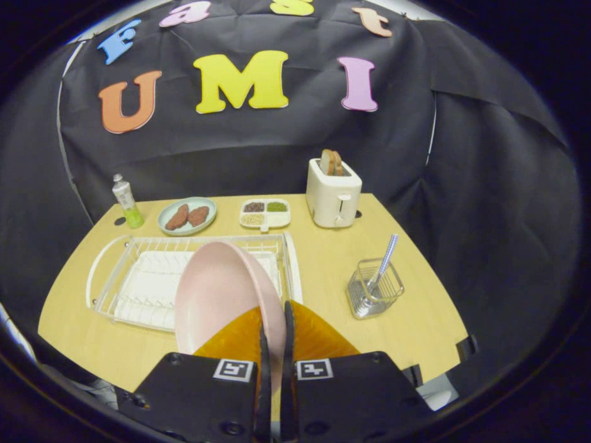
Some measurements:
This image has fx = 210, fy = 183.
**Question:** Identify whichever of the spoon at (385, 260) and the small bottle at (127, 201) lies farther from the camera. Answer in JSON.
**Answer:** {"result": "small bottle"}

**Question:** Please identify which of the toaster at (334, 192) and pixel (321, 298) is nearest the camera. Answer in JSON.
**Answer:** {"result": "pixel (321, 298)"}

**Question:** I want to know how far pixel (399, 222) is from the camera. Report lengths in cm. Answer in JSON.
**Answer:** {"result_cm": 105.2}

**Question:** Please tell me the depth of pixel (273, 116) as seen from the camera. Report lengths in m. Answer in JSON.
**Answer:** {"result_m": 0.662}

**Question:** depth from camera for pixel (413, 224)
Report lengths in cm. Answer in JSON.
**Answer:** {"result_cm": 98.1}

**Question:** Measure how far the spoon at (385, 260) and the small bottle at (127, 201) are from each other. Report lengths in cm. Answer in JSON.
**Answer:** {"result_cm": 72.5}

